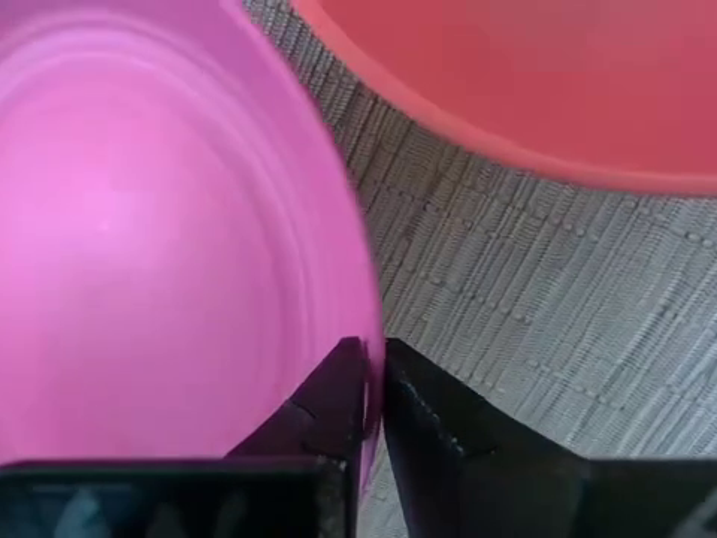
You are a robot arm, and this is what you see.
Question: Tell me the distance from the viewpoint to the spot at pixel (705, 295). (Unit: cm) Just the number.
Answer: 14.7

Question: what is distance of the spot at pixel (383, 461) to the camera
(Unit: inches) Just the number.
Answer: 6.6

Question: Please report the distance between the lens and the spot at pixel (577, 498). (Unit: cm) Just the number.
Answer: 3.7

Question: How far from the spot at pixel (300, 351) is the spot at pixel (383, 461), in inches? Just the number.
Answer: 2.6

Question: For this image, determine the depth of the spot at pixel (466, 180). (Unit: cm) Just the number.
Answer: 14.6

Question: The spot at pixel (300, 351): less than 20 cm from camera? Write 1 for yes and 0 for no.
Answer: 1

